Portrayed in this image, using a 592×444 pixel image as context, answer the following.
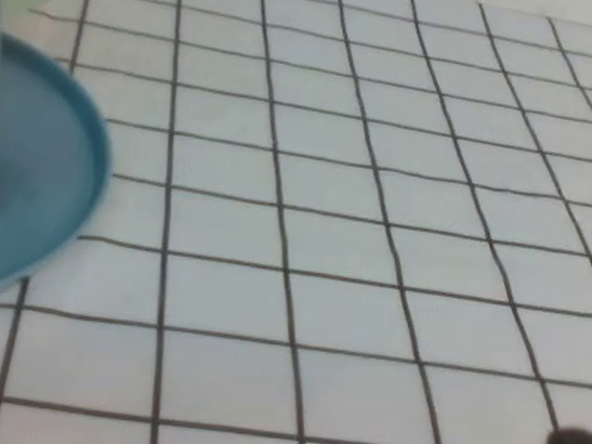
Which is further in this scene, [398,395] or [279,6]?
[279,6]

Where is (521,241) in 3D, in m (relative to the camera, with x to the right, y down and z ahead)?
(0.102, 0.009, 0.415)

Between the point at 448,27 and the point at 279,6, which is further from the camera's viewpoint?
the point at 448,27

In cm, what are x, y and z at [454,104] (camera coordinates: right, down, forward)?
(8.5, -6.3, 49.5)

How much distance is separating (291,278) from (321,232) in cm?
3.4

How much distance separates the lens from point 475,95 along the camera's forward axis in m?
0.51

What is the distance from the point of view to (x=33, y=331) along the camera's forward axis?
0.29 m

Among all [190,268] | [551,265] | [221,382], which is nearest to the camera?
[221,382]

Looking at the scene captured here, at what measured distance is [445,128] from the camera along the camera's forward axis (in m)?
0.47

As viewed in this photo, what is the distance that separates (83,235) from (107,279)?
0.02m

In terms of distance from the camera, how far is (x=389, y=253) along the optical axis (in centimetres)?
38.2

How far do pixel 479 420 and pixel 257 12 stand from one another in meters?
0.28

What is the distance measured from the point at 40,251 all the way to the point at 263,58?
198 mm

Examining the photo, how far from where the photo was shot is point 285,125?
0.43 meters

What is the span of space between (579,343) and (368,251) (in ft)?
0.30

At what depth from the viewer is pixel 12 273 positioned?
303 millimetres

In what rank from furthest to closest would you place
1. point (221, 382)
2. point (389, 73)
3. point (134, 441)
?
point (389, 73) → point (221, 382) → point (134, 441)

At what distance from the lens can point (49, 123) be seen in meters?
0.38

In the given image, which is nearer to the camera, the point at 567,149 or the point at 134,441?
the point at 134,441

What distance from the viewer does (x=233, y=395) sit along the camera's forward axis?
29.9 centimetres

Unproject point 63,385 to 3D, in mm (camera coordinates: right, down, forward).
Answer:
(-74, 52, 283)

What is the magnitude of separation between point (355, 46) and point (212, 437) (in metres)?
0.29

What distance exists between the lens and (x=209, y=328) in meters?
0.32
